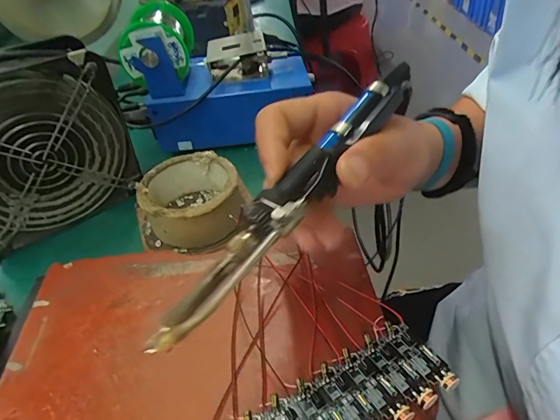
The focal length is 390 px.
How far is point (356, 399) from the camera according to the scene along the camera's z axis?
20.5 centimetres

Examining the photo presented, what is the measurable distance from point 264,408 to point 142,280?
0.127 metres

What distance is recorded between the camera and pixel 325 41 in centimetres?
141.0

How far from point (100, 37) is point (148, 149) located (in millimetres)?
296

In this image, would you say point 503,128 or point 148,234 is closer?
point 503,128

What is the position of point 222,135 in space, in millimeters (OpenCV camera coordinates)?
(-74, -96, 506)

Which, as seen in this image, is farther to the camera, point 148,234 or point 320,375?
point 148,234

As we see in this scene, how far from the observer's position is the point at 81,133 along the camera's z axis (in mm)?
339

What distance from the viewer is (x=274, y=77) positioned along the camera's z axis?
17.55 inches

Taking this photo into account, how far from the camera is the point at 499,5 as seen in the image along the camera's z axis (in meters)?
2.297

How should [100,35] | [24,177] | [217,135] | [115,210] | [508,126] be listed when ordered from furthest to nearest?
[100,35] → [217,135] → [115,210] → [24,177] → [508,126]

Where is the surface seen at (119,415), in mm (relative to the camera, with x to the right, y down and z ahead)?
(-86, 110, 211)

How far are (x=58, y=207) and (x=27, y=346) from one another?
5.93 inches

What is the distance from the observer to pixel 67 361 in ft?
0.771

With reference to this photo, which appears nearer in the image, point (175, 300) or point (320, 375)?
point (320, 375)

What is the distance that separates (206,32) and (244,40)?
186 mm

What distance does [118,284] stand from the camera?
27.5cm

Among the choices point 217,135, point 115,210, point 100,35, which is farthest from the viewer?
point 100,35

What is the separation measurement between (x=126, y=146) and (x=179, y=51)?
0.111 m

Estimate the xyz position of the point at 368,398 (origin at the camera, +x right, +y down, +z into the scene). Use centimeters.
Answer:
(4.6, 9.8, 20.5)

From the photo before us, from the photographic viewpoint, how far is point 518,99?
0.241m

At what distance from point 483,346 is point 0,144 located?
0.400 m

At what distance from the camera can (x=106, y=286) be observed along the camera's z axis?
10.78 inches
